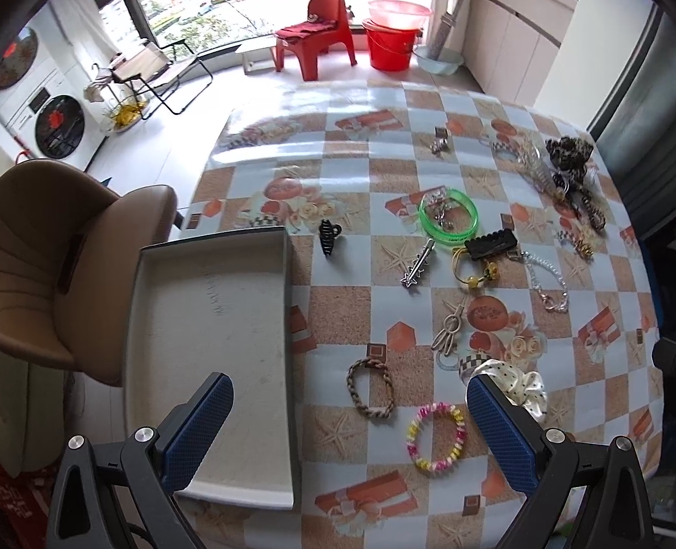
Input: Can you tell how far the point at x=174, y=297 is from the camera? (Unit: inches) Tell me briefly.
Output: 12.3 inches.
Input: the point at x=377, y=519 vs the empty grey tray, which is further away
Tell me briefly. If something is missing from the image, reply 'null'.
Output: The empty grey tray is farther.
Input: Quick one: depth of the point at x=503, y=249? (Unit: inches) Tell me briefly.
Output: The camera is 12.0 inches from the point at x=503, y=249.
